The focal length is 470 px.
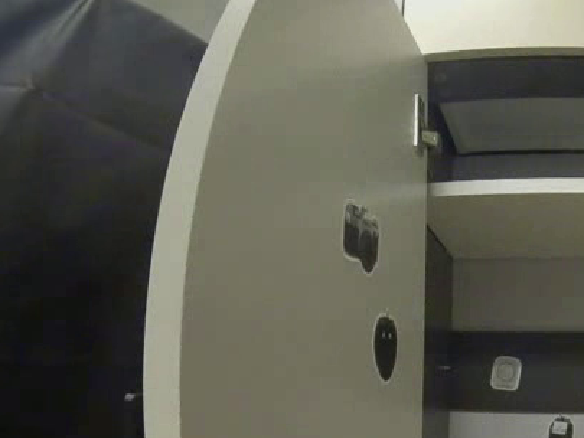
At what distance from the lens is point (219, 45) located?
17.6cm

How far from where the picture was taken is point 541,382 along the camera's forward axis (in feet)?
1.581

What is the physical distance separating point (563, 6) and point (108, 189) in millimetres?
802

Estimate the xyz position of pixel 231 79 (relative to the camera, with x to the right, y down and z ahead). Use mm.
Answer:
(-25, -60, 168)

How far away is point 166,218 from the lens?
14.4 cm

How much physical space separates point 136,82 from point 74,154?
0.270 m

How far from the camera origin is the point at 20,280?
648mm

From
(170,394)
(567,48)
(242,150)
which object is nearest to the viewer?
(170,394)

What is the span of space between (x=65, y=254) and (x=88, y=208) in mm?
110

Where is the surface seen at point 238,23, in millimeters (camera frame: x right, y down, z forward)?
(-27, -94, 179)

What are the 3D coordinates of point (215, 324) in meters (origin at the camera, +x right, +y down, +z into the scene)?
(-0.025, 0.036, 0.141)

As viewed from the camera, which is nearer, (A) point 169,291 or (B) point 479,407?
(A) point 169,291

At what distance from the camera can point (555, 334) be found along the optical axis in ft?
1.621

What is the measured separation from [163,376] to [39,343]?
0.648 meters

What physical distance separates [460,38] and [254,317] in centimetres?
47.8

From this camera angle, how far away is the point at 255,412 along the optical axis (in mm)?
147

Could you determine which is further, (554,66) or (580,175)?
(580,175)

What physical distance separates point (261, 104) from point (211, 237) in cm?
7.0

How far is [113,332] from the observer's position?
2.481 feet

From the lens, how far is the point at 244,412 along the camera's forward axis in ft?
0.465

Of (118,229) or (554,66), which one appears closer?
(554,66)

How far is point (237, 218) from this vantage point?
16.1 centimetres

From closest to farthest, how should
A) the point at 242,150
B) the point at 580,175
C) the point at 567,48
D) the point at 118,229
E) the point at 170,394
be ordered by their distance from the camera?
the point at 170,394, the point at 242,150, the point at 567,48, the point at 580,175, the point at 118,229
